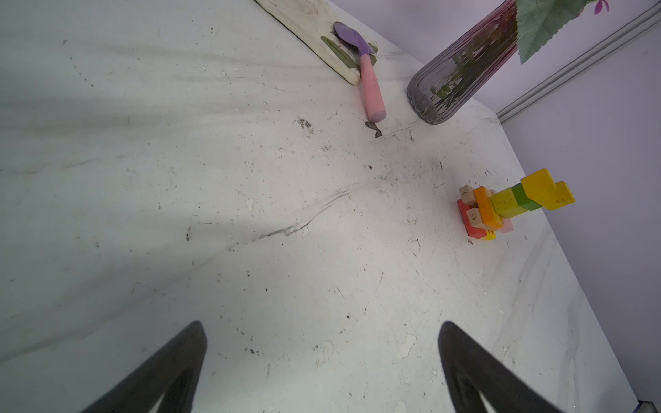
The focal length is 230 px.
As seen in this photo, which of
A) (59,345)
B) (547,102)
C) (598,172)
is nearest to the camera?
(59,345)

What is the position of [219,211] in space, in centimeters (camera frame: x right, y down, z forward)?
(-8.4, 0.6, 18.7)

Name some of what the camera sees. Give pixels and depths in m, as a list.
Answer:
- vase [461, 71]: 0.394 m

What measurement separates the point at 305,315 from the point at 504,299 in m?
0.333

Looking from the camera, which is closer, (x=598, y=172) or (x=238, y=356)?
(x=238, y=356)

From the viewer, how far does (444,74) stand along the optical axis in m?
0.408

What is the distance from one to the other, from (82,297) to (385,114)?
34.9 cm

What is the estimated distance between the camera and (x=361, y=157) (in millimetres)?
306

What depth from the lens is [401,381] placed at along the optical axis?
21.0 cm

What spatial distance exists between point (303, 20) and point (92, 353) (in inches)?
16.11

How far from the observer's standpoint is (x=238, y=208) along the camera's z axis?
0.195 meters

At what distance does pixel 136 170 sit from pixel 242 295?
4.50 inches

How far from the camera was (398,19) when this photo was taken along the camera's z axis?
498mm

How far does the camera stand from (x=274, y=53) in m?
0.298

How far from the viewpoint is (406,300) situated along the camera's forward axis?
0.250 m

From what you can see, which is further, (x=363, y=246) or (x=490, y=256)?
(x=490, y=256)

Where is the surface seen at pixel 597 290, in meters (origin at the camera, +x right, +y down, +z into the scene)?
(0.634, 0.190, 0.539)

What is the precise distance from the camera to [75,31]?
7.26 inches
